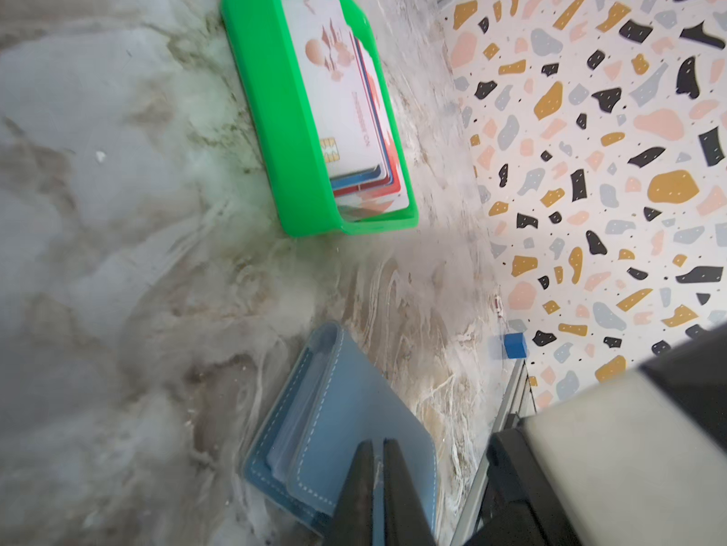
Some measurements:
Q: Which is the more distant of the bright green tray located at (278, 141) and pixel (246, 415)?
A: In terms of distance to the camera, between the bright green tray located at (278, 141) and pixel (246, 415) the larger belongs to the bright green tray located at (278, 141).
Q: Camera distance of pixel (697, 68)?
A: Pixel (697, 68) appears at a camera distance of 46.4 cm.
Q: From this vantage point, how far off is pixel (488, 169)?
A: Pixel (488, 169) appears at a camera distance of 63.6 cm.
Q: Estimate the extra distance from the camera to pixel (547, 305) compared with pixel (105, 516).
A: With pixel (105, 516) set to zero depth, pixel (547, 305) sits at 51.8 cm.
